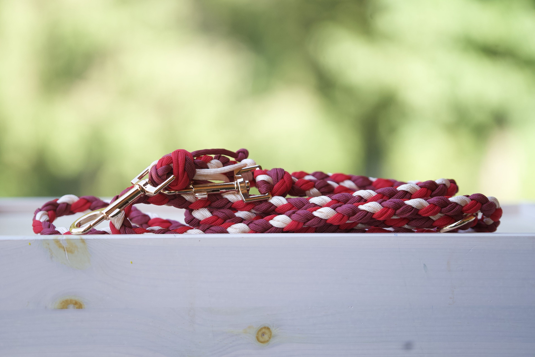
1. Depth reading at the braided paracord leash at (273,203)? A rough figure will do. Write numbers in words.
twenty-seven centimetres
2. What's the depth to the gold snap hook at (118,203)? A rough figure will do. Write numbers in words.
twenty-five centimetres
3. Give me the depth of the spot at pixel (303,299). A rough figure will do. Write numbers in words.
twenty-three centimetres
